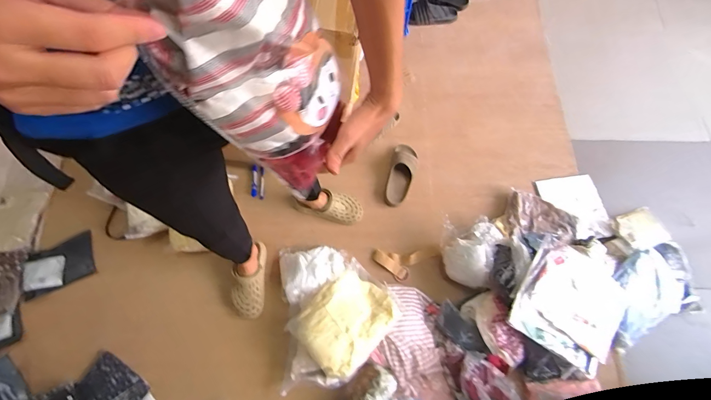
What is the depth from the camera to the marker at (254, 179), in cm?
130.6
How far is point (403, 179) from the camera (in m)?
1.267
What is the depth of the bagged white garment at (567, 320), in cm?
99.9
